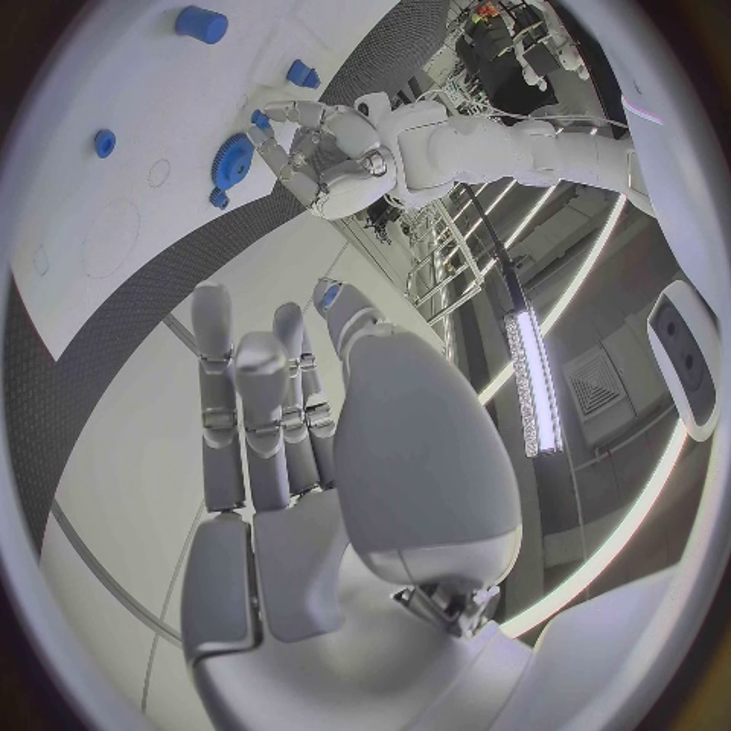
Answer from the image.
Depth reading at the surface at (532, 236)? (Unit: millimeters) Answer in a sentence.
Its depth is about 1876 millimeters.

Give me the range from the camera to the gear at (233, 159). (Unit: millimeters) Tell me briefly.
160 millimeters or so.

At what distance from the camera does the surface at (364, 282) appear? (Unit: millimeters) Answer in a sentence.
Its depth is about 1235 millimeters.

